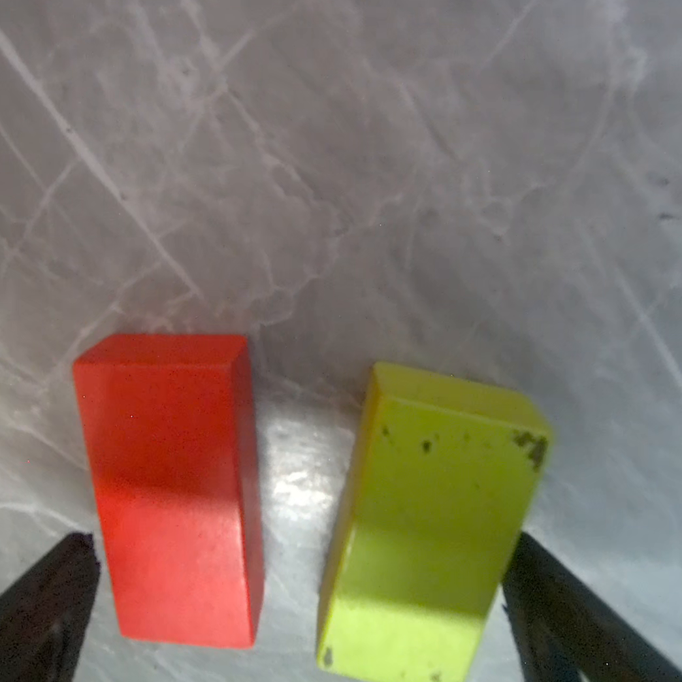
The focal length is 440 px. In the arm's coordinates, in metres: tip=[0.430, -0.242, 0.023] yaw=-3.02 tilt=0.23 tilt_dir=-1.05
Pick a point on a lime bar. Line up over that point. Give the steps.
Lime bar: at (432, 519)
Spot straight below the gripper: (296, 542)
Gap right in the picture ~ 0.026 m
Gap up in the picture ~ 0.020 m
Picture right, in the arm's axes = (cos(yaw), sin(yaw)) = (cos(-3.02), sin(-3.02)) = (-0.993, -0.121)
Picture up, in the arm's axes = (-sin(yaw), cos(yaw)) = (0.121, -0.993)
Move = gap right * picture right + gap up * picture up = 0.026 * (-0.993, -0.121) + 0.020 * (0.121, -0.993) = (-0.023, -0.023) m
Target = tip + move = (0.430, -0.242) + (-0.023, -0.023) = (0.407, -0.265) m
Distance to move = sqrt((-0.023)**2 + (-0.023)**2) = 0.033 m
Lined up before moving (within 0.02 m)? 0.033 >= 0.02, so no
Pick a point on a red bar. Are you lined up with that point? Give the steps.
Red bar: at (171, 487)
Spot straight below the gripper: (296, 542)
Gap right in the picture ~ -0.022 m
Gap up in the picture ~ 0.024 m
Picture right, in the arm's axes = (cos(yaw), sin(yaw)) = (cos(-3.02), sin(-3.02)) = (-0.993, -0.121)
Picture up, in the arm's axes = (-sin(yaw), cos(yaw)) = (0.121, -0.993)
Move = gap right * picture right + gap up * picture up = -0.022 * (-0.993, -0.121) + 0.024 * (0.121, -0.993) = (0.025, -0.021) m
Target = tip + move = (0.430, -0.242) + (0.025, -0.021) = (0.455, -0.263) m
Distance to move = sqrt(0.025**2 + (-0.021)**2) = 0.033 m
Lined up (within 0.02 m)? 0.033 >= 0.02, so no
